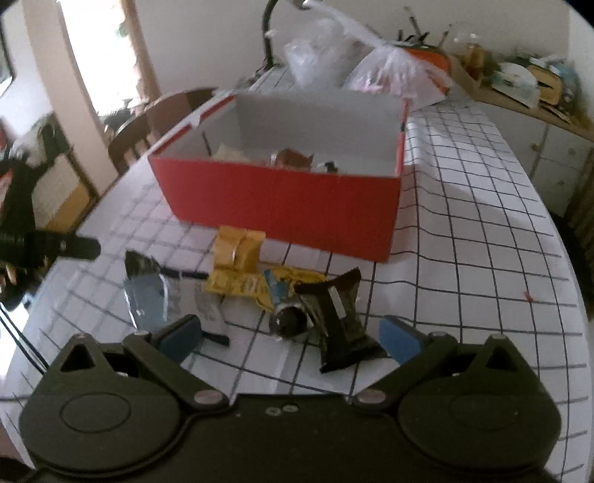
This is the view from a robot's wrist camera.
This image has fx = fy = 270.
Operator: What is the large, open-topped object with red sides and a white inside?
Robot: A box
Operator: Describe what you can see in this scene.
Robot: A table covered with a white cloth with dark grid lines holds an open red box with a white interior and a few things inside. In front of the box lie several small items, including yellow, black and silvery packets, with the gripper close to them. Plastic bags, wooden chairs and a cluttered counter are in the background.
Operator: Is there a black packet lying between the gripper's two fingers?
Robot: Yes, a black packet is lying between the two fingers.
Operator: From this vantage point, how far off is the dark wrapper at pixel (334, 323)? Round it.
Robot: 20 cm
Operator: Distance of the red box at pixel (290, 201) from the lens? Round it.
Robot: 25 cm
